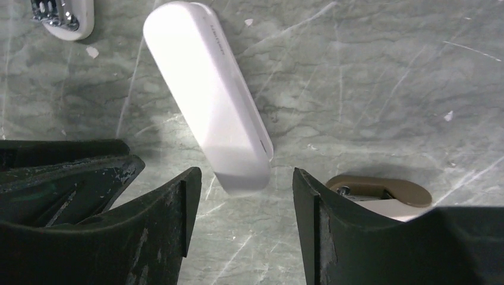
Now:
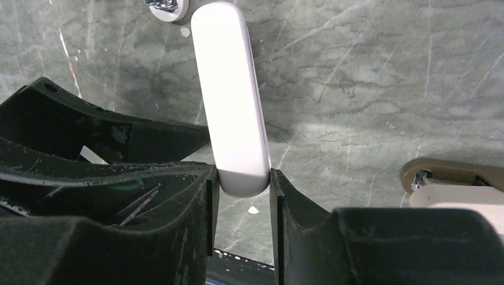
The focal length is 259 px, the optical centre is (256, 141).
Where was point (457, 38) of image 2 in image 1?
[361, 70]
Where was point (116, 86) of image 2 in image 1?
[5, 111]
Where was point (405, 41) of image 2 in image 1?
[319, 70]
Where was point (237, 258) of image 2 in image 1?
out of view
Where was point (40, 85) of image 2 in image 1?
moved
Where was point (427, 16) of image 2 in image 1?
[336, 49]
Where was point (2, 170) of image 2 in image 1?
out of view
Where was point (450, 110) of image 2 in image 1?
[360, 132]
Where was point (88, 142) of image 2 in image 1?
moved
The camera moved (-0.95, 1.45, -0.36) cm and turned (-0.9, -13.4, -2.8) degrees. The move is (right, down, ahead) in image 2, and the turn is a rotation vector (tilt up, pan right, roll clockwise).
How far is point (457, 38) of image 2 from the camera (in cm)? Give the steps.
Same point in image 1: (361, 70)
Lens distortion: small
Corrected for the turn = (361, 70) rotated by (0.9, 13.4, 2.8) degrees = (445, 63)
Shift in y = 63 − 38 = 25 px
Pixels from centre = 63 − 141 = -78 px
Depth = (focal length × move down − pixels from centre × move ahead) ÷ shift = (259 × 1.45 − (-78) × (-0.36)) ÷ 25 = (375.55 − 28.08) ÷ 25 = 347.47 ÷ 25 = 13.9 cm
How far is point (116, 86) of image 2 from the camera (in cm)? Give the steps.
Same point in image 1: (5, 111)
Lens distortion: small
Corrected for the turn = (5, 111) rotated by (0.9, 13.4, 2.8) degrees = (103, 103)
Shift in y = 103 − 86 = 17 px
Pixels from centre = 103 − 141 = -38 px
Depth = (focal length × move down − pixels from centre × move ahead) ÷ shift = (259 × 1.45 − (-38) × (-0.36)) ÷ 17 = (375.55 − 13.68) ÷ 17 = 361.87 ÷ 17 = 21.3 cm
